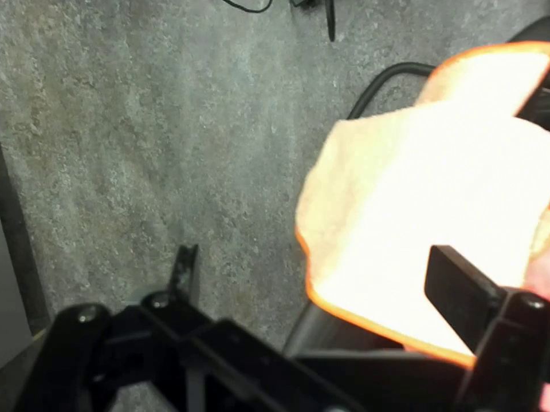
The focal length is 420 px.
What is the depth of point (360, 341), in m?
0.274
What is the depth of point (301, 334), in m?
0.261
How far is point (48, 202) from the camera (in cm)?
152.3
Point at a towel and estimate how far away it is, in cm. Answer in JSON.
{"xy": [431, 189], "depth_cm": 24.2}
